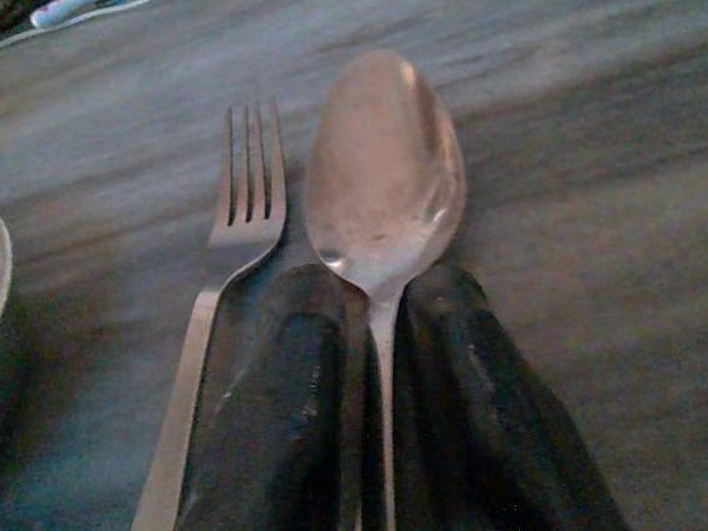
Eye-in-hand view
**Question:** distance camera the spoon at (384,176)
**Answer:** 12.1 centimeters, roughly.

**Question:** Would you say the spot at (577,257) is behind the spot at (23,17), depth-wise, from the camera's view? Reply YES or NO.
**Answer:** NO

**Question:** The spoon at (384,176) to the spot at (633,192), how far?
**Answer:** Somewhere around 5.4 centimeters.

**Question:** What's the distance from my viewpoint to the spot at (424,186)?
**Answer:** Around 12.0 centimeters.

